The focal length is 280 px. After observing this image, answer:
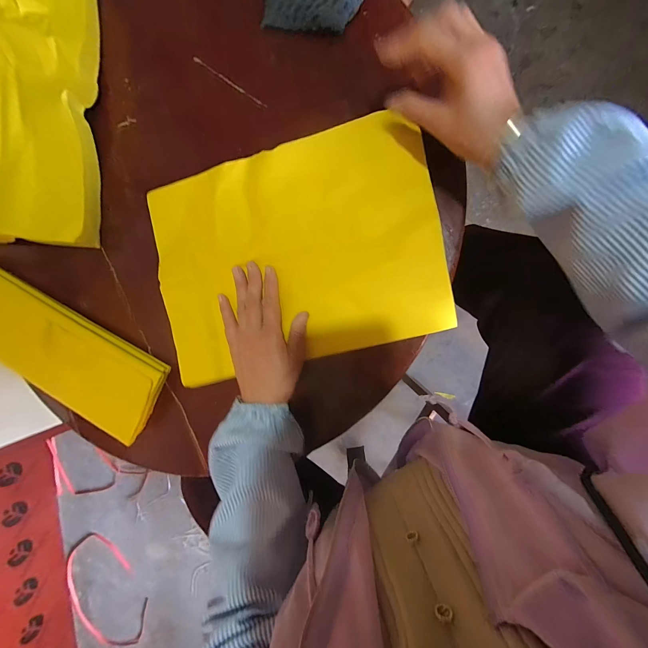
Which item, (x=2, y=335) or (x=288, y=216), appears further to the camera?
(x=2, y=335)

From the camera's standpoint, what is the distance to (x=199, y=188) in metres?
0.362

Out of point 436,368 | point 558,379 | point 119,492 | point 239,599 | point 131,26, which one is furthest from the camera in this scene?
point 119,492

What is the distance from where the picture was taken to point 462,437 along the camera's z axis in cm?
23.6

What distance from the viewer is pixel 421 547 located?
21.7cm

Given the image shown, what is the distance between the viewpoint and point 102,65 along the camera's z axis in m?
0.401

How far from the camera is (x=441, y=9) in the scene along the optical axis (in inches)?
9.75

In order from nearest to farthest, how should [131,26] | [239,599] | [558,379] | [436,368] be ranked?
[239,599] → [558,379] → [131,26] → [436,368]

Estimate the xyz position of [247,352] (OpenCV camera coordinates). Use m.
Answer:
(-0.093, 0.035, 0.343)

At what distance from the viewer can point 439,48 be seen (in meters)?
0.241

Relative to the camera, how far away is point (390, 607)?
192mm

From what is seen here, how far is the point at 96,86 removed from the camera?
1.289ft

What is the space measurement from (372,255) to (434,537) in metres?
0.282

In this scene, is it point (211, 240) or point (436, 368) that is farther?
point (436, 368)

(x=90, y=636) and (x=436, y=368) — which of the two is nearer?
(x=436, y=368)

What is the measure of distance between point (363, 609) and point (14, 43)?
0.723 meters

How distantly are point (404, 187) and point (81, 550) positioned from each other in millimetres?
1639

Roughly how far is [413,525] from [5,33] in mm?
736

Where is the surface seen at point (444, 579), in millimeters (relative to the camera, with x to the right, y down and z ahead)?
(83, 176, 195)

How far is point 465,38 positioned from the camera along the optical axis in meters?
0.235

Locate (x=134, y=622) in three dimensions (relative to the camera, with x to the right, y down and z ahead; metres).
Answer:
(-0.710, 1.117, 1.056)

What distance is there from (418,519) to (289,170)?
0.385m

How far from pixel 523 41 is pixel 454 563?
114.9 centimetres
